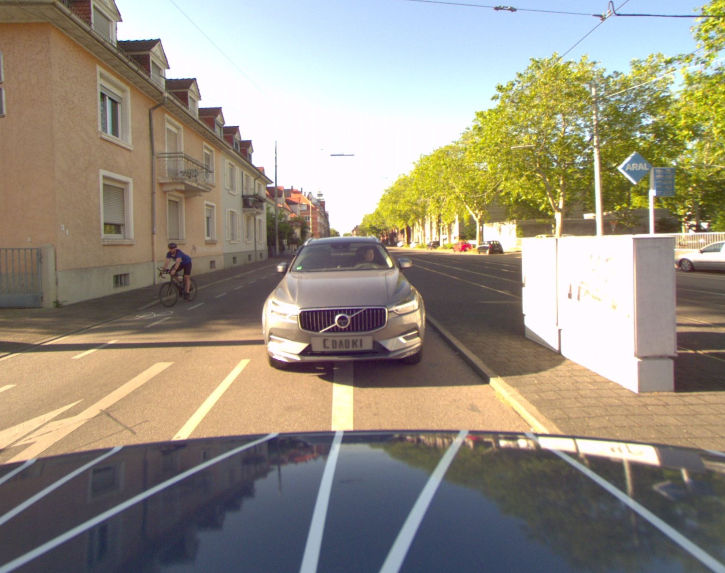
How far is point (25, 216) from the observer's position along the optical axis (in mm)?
8553

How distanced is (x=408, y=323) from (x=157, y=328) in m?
5.95

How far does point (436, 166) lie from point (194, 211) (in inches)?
1342

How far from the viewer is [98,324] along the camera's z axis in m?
8.08

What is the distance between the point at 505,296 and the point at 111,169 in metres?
12.3

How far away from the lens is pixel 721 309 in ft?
26.5

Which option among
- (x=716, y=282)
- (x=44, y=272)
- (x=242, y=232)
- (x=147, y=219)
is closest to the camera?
(x=44, y=272)

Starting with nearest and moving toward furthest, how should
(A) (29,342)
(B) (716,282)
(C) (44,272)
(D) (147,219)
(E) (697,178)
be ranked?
1. (A) (29,342)
2. (C) (44,272)
3. (D) (147,219)
4. (B) (716,282)
5. (E) (697,178)

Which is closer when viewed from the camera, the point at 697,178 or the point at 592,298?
the point at 592,298

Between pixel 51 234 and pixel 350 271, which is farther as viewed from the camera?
pixel 51 234

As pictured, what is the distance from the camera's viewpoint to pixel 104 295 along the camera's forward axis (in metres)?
10.7

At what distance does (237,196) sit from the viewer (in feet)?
79.0

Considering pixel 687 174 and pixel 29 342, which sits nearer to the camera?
pixel 29 342

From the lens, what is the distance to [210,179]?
19772 mm

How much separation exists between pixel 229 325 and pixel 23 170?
22.0 feet

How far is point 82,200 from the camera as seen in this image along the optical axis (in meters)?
9.60

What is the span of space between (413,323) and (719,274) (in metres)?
19.2

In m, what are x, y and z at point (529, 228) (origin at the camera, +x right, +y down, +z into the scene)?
(19.53, -7.05, 44.44)

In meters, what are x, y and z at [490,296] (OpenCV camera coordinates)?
(3.40, 0.20, 10.29)

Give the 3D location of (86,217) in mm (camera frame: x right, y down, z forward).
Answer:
(-7882, -1959, 9840)

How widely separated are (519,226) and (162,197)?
40.2m

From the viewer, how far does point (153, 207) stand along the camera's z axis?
43.1ft

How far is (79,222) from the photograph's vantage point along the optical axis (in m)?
9.56
